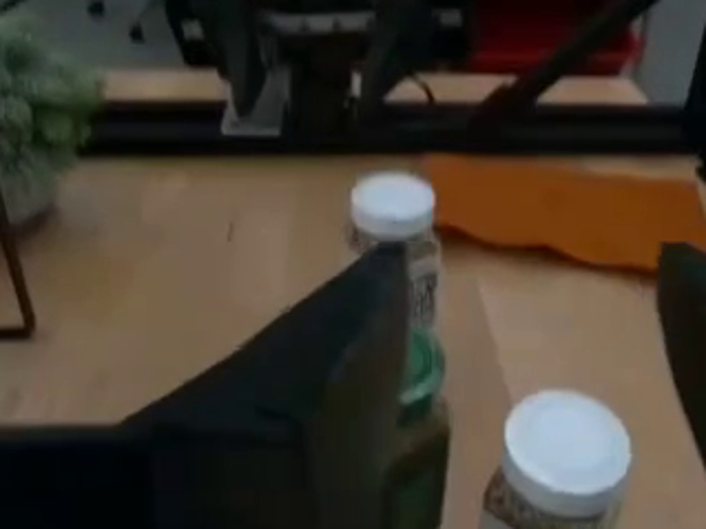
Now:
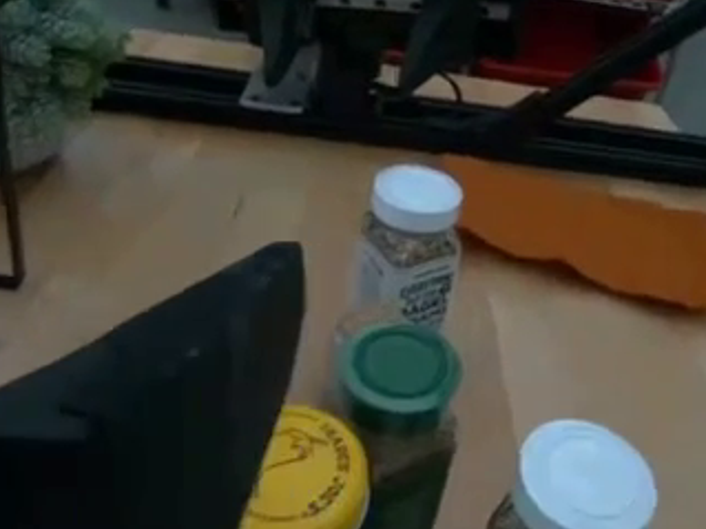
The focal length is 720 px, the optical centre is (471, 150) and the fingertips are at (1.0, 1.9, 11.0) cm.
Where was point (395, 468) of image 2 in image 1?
[399, 454]
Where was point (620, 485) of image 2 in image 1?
[598, 445]
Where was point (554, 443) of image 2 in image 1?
[537, 414]
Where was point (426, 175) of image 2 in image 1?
[399, 183]
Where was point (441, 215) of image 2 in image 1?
[416, 219]
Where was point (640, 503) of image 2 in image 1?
[616, 459]
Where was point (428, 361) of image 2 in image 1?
[418, 355]
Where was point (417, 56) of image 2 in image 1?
[374, 71]
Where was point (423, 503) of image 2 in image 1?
[429, 486]
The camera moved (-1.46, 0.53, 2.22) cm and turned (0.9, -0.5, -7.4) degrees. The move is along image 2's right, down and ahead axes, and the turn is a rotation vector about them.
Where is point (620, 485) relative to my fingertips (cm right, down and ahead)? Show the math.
Match in image 1: (598, 445)
Lens distortion: small
With the camera's turn undone = (598, 445) rotated by (-0.9, 0.5, 7.4) degrees = (565, 473)
Disparity in x = 565 - 620 = -55 px
Pixels from centre = 565 - 471 = 94 px
Depth = (focal length * move right - pixels from centre * move ahead) / disparity = (720 * (-1.46) - 94 * 2.22) / (-55) = (-1051.2 - 208.68) / (-55) = -1259.88 / (-55) = 22.9 cm
Right of the camera: about 4.8 cm
Down from the camera: about 10.8 cm
Offset = (right, down, depth) - fingertips = (4.8, 10.8, 22.9) - (1.0, 1.9, 11.0) = (3.8, 8.9, 11.9) cm
Between the fingers? no
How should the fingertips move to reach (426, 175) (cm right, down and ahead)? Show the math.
Match in image 1: (399, 183)
Lens distortion: small
With the camera's turn undone = (399, 183) rotated by (-0.9, 0.5, 7.4) degrees = (401, 185)
Disparity in x = 401 - 426 = -25 px
Pixels from centre = 401 - 471 = -70 px
Depth = (focal length * move right - pixels from centre * move ahead) / disparity = (720 * (-1.46) - (-70) * 2.22) / (-25) = (-1051.2 - (-155.4)) / (-25) = -895.8 / (-25) = 35.8 cm
Right of the camera = (x - centre x) * depth / focal length = (426 - 471) * 35.8 / 720 = -2.2 cm
Down from the camera = (y - centre y) * depth / focal length = (175 - 150) * 35.8 / 720 = 1.2 cm
Offset = (right, down, depth) - fingertips = (-2.2, 1.2, 35.8) - (1.0, 1.9, 11.0) = (-3.2, -0.7, 24.8) cm
Between the fingers? no
